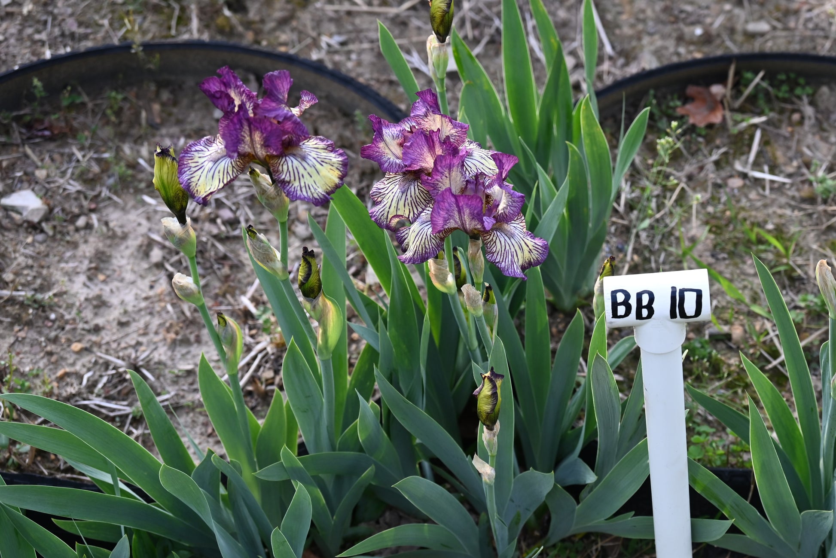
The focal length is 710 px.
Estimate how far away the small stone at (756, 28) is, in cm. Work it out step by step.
Endpoints: (744, 29), (771, 27)
Physical size ≈ 10.9 cm
Size in the image = √((771 - 744)² + (29 - 27)²) = 27 px
Depth = focal length × physical size / size in the image = 710 × 10.9 / 27 = 286.6 cm
